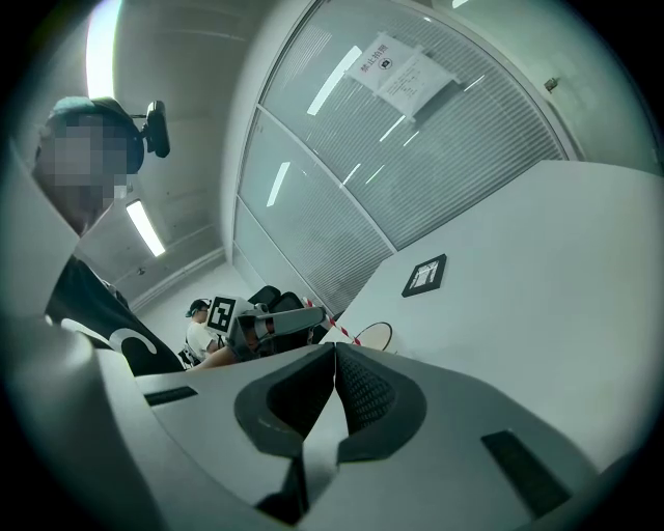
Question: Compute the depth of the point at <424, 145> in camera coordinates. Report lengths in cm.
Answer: 58.8 cm

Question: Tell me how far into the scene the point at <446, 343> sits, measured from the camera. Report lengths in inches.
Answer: 8.1 in

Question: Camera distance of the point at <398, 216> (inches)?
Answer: 33.6 in

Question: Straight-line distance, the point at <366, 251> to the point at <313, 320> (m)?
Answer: 0.932 m

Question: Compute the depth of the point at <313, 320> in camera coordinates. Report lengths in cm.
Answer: 22.5 cm

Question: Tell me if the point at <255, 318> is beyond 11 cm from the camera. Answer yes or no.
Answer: Yes

